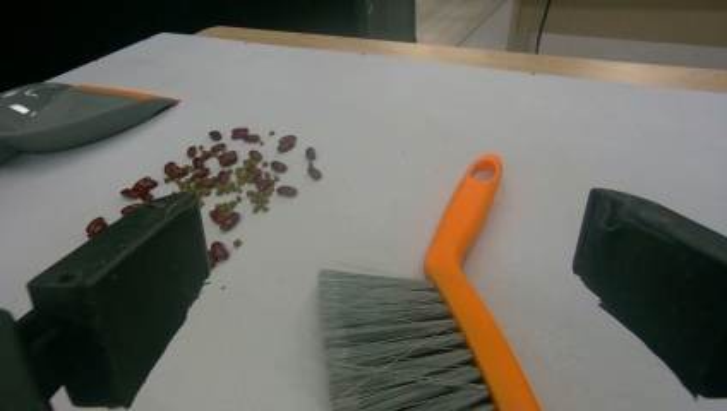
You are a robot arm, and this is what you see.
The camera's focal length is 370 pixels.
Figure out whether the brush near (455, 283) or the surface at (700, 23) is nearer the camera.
brush near (455, 283)
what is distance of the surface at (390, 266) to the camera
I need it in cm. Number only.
21.8
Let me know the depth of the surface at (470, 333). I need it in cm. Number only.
16.9
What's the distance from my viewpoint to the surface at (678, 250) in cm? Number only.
6.4
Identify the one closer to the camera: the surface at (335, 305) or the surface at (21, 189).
surface at (335, 305)
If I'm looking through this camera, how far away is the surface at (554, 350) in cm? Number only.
17.1
